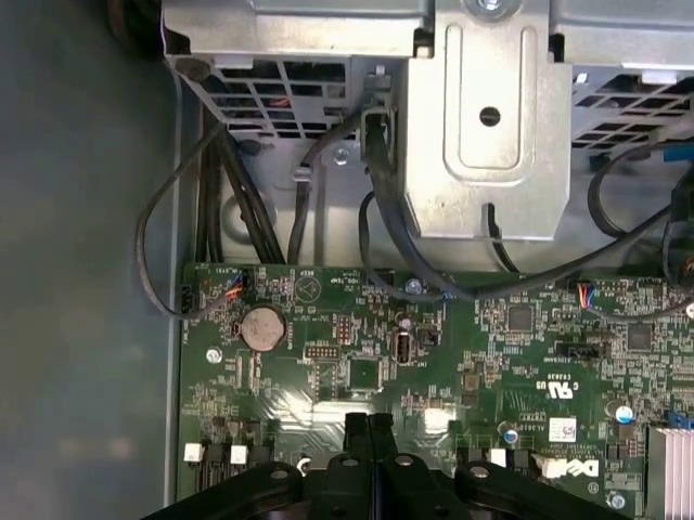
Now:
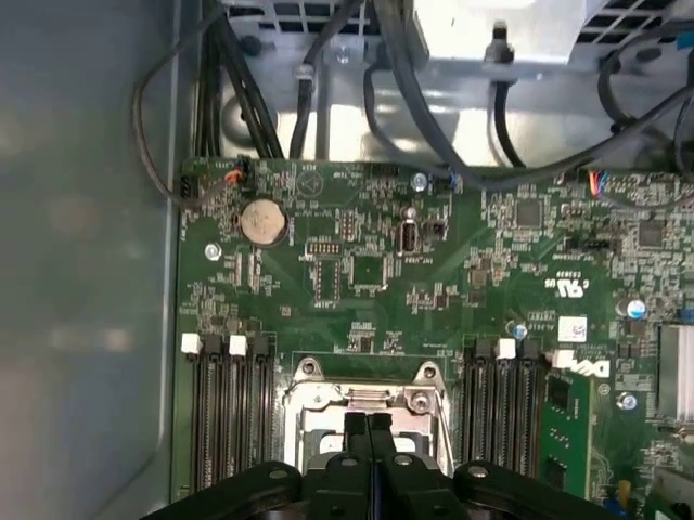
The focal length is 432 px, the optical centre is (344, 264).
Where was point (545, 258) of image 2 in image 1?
[537, 361]
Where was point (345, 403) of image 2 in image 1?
hidden
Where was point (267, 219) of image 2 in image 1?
[266, 327]
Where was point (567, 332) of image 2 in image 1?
[558, 432]
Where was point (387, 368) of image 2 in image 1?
hidden
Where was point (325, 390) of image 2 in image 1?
hidden
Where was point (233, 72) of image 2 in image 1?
[233, 178]
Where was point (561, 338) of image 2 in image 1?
[551, 438]
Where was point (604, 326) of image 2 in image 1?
[593, 427]
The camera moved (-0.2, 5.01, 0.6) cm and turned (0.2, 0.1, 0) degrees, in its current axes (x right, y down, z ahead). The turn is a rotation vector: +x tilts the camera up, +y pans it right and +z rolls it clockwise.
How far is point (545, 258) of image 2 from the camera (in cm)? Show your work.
In image 1: (537, 361)
Lens distortion: small
Without the rotation = (537, 361) rotated by (-0.2, -0.1, 0) degrees = (536, 363)
Shift in y = 363 − 258 = 105 px
Pixels from centre = 363 − 264 = 99 px
Depth = (focal length × move down − pixels from centre × move ahead) ÷ shift = (432 × 5.01 − 99 × 0.6) ÷ 105 = (2164.32 − 59.4) ÷ 105 = 2104.92 ÷ 105 = 20.0 cm
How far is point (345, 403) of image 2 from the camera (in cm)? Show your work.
In image 1: hidden, so can't triangulate
Depth by eye ≈ 19.2 cm
